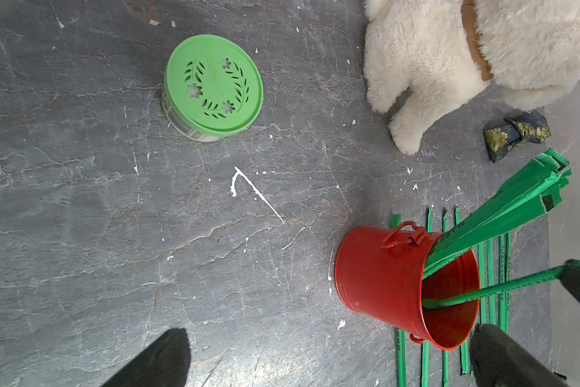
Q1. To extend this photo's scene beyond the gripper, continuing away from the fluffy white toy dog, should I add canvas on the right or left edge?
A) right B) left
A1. B) left

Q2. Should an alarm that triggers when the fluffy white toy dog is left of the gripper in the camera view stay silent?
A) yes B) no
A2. A) yes

